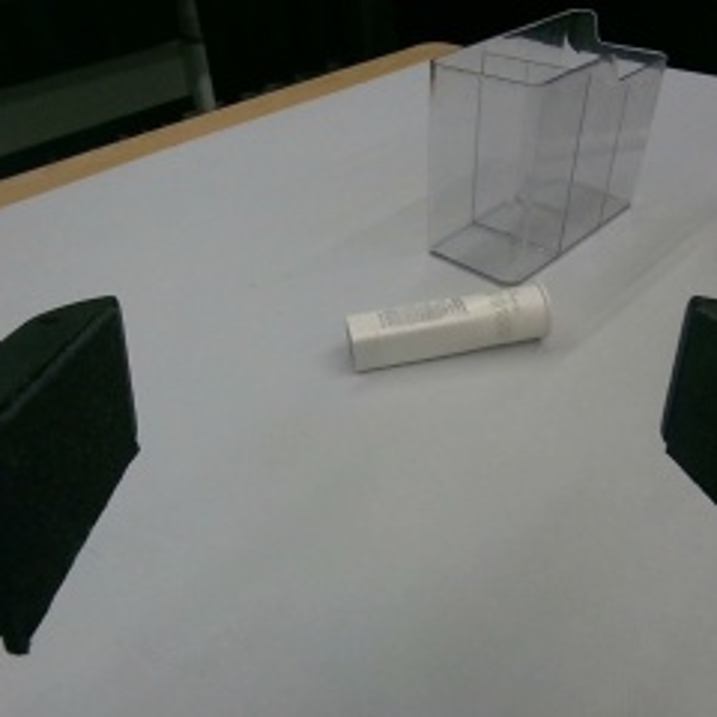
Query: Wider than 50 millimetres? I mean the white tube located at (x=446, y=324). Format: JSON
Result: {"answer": false}
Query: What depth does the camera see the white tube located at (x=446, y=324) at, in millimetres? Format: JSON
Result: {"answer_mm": 281}
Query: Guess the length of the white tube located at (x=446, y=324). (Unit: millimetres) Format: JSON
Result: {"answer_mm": 88}
